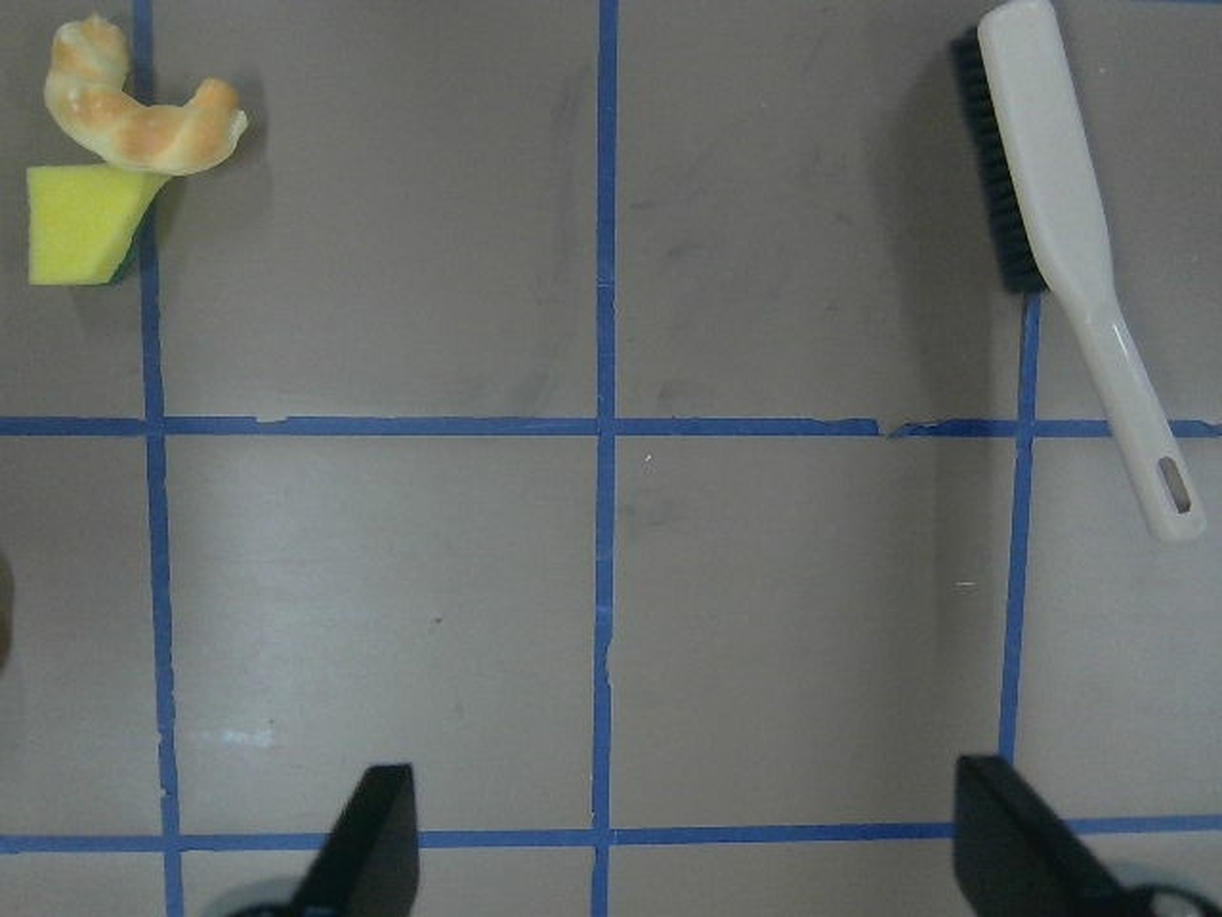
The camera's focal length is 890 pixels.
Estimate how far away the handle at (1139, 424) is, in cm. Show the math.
True size ≈ 12.1 cm
Opposite edges: (1094, 304), (1184, 540)
Size in the image = √((1184 - 1094)² + (540 - 304)²) = 253 px
Depth = focal length · true size / size in the image = 890 · 12.1 / 253 = 42.6 cm
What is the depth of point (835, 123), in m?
0.47
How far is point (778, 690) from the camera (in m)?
0.51
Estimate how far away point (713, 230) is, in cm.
47.9
